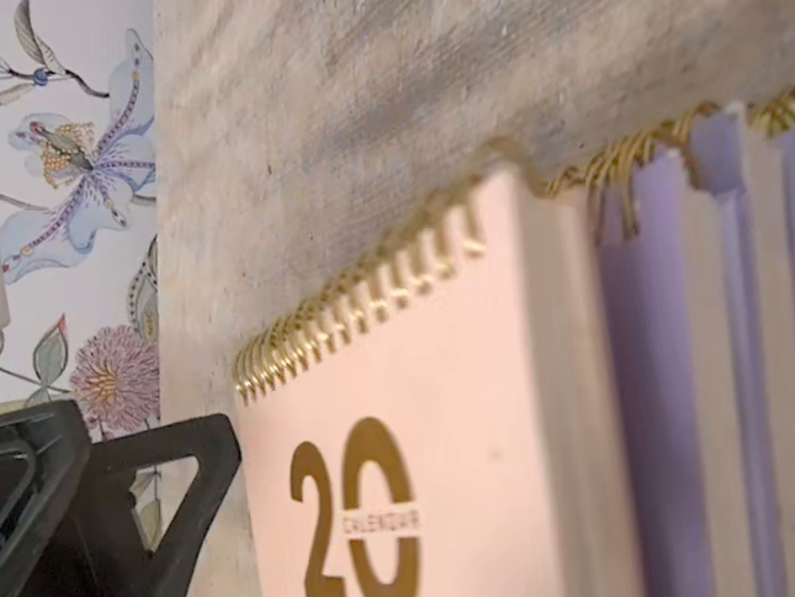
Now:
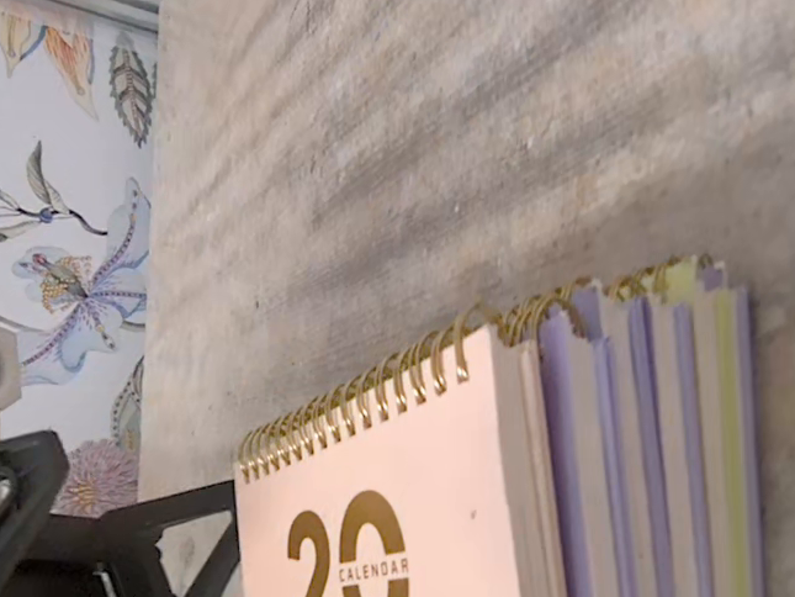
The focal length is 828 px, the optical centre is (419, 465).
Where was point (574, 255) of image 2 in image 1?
[667, 83]
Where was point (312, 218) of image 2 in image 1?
[326, 61]
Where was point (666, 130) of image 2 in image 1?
out of view
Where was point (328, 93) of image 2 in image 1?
out of view
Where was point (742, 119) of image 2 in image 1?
out of view
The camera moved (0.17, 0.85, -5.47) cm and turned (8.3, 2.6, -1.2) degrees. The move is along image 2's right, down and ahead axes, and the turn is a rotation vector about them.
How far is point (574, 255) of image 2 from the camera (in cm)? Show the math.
Same point in image 1: (667, 83)
Lens distortion: small, but non-square pixels can throw off triangulation
Depth by eye ≈ 26.0 cm
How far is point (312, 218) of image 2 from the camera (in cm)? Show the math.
Same point in image 1: (326, 61)
Lens distortion: small, but non-square pixels can throw off triangulation
Depth by eye ≈ 44.3 cm
